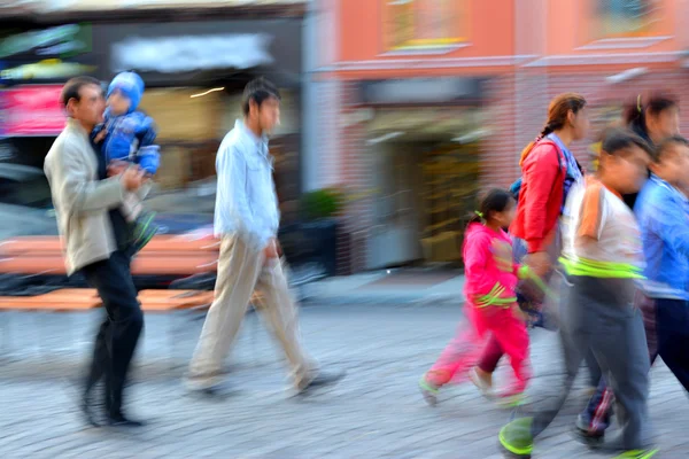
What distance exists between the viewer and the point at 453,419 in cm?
1021

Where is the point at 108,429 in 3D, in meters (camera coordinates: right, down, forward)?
(-1.19, 1.01, 9.82)

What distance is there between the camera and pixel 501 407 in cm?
1063

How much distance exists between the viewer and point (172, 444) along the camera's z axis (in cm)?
935

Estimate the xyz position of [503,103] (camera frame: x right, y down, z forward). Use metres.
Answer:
(2.12, -1.68, 26.10)

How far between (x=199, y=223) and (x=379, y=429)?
1223 cm

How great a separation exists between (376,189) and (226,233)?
16.4 m

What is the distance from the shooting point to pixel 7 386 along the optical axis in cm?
1243

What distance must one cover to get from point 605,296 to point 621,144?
0.64m

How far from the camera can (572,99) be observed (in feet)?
33.6

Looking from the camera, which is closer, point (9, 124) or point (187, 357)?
point (187, 357)

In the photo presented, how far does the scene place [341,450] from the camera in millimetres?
9104

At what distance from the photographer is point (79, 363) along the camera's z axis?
13955 mm

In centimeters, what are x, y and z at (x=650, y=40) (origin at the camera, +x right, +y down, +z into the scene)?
(402, -248, 2566)

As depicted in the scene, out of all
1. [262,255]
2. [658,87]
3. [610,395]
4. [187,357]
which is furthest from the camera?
[658,87]

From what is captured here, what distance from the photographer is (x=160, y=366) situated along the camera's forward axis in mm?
13382

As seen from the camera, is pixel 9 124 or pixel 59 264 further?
pixel 9 124

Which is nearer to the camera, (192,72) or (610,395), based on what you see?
(610,395)

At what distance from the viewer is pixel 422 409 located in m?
10.6

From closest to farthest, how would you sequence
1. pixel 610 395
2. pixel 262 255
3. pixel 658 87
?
1. pixel 610 395
2. pixel 262 255
3. pixel 658 87

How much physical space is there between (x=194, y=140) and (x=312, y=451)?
1910 cm

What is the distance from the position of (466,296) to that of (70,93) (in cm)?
238

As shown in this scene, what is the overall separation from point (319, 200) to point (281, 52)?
3.78m
